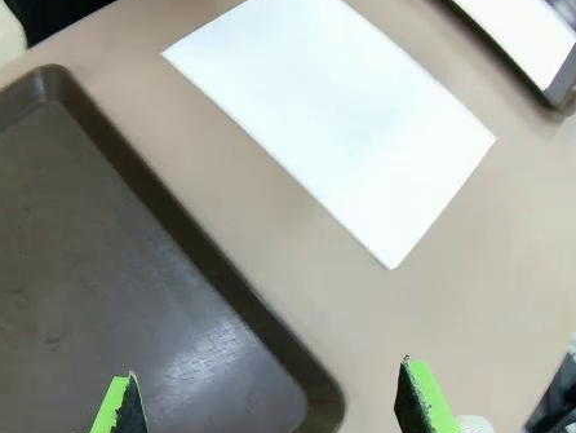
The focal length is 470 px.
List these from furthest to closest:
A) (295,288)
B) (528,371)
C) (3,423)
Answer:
(528,371) → (295,288) → (3,423)

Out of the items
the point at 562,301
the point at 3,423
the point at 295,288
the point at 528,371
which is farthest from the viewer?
the point at 562,301

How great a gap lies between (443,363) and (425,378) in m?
0.29

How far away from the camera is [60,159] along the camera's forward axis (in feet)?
1.17

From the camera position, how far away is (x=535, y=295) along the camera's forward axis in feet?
1.44

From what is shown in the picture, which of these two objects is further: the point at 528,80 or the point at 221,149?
the point at 528,80

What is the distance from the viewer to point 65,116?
0.37 m

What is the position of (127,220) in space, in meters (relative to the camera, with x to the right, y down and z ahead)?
(-0.126, 0.003, 0.353)

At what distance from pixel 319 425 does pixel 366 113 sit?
0.963ft

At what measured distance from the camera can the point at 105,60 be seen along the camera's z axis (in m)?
0.40

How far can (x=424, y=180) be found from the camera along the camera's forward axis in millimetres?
446

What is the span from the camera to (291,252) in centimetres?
38.3

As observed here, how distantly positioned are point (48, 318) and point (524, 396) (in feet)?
1.43

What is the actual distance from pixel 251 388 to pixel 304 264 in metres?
0.11

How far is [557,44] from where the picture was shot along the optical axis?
0.60 meters

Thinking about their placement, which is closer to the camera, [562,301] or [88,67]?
[88,67]

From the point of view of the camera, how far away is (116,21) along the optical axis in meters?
0.42

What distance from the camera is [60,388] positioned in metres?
0.29

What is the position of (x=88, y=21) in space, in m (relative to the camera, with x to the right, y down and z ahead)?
(-0.198, -0.201, 0.416)

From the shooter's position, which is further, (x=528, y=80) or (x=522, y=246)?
(x=528, y=80)

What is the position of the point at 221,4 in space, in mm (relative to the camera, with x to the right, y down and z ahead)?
(-67, -227, 462)

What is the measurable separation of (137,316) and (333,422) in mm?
167

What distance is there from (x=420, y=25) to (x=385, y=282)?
1.082ft
